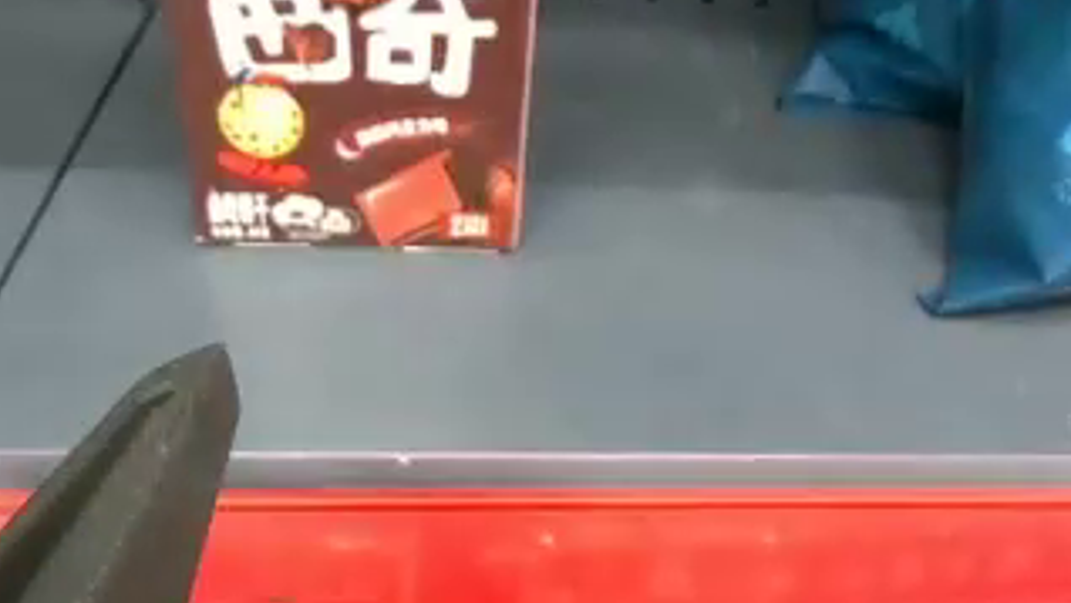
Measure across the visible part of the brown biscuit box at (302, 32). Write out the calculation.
True size ≈ 9.0 cm
Edges: (170, 32), (530, 32)
Apparent size = 530 - 170 = 360 px
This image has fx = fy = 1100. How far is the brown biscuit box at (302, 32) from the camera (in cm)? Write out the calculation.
Distance = focal length · true size / apparent size = 1100 · 9.0 / 360 = 27.5 cm
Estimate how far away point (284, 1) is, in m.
0.267
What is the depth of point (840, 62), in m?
0.435
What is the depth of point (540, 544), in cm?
25.0
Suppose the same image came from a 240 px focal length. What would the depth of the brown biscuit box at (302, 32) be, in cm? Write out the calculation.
Distance = focal length · true size / apparent size = 240 · 9.0 / 360 = 6.0 cm
